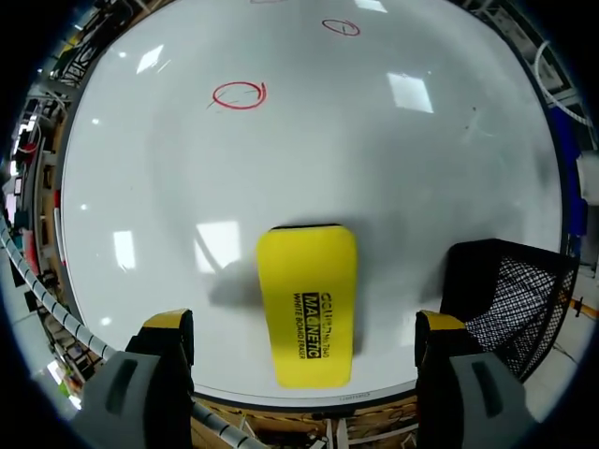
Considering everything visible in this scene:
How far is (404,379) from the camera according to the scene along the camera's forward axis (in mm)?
131

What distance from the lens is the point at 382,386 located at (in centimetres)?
13.2

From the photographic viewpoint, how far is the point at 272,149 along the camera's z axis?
0.116 meters

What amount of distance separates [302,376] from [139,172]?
199 mm

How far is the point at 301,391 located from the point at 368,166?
19.1 centimetres

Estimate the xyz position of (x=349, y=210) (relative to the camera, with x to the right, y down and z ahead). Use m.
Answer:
(0.028, -0.012, 0.118)

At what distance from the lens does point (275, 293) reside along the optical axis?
0.318 ft

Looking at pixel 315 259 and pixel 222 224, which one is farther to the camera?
pixel 222 224

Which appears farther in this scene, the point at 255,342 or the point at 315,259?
the point at 255,342

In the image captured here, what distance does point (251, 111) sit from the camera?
0.114 metres

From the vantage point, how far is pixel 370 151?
0.115m

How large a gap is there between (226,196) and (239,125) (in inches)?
1.95

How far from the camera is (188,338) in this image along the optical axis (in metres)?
0.070

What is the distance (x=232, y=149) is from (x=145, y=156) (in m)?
0.087

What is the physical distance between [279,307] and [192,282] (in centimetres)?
7.5

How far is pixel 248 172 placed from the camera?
11.8 cm

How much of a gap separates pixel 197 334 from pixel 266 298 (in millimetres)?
92

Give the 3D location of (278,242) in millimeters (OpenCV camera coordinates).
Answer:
(-13, 7, 95)

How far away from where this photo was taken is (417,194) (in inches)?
4.58

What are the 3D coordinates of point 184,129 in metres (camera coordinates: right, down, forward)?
(-0.091, -0.075, 0.115)
